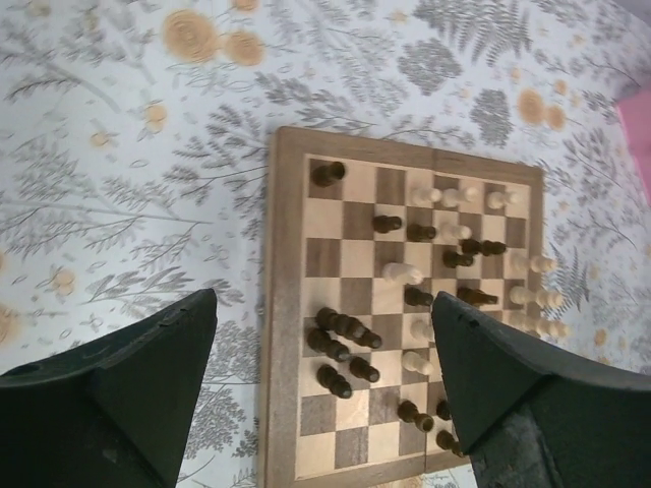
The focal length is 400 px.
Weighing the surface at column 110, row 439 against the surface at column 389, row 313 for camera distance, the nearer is the surface at column 110, row 439.
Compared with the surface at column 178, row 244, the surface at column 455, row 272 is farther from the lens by 2.7 inches.
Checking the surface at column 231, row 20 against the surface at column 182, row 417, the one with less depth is the surface at column 182, row 417.
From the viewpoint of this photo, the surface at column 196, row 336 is 5.0 inches away.
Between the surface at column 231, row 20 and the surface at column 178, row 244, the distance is 7.1 inches.
